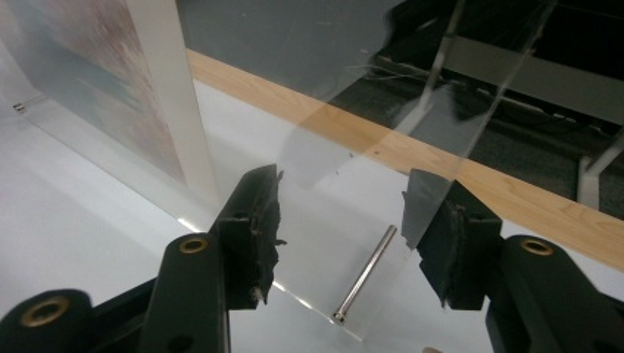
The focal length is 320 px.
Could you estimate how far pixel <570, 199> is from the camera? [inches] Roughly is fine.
50
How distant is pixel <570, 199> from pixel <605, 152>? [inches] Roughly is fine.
9
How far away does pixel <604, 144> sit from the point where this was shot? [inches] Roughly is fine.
63
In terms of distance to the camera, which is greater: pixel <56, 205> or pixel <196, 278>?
pixel <56, 205>
